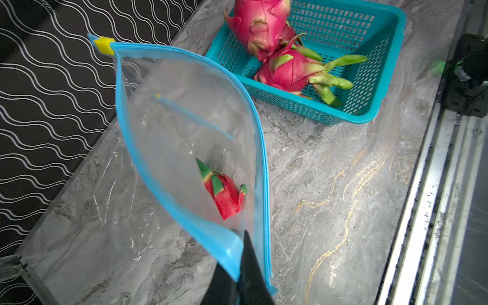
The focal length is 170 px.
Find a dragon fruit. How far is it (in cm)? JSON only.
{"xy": [288, 71], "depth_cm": 34.4}
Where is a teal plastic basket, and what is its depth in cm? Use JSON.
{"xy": [346, 27], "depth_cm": 39.2}
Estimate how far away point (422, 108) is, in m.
0.375
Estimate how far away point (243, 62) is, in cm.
48.1
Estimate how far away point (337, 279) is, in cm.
30.9
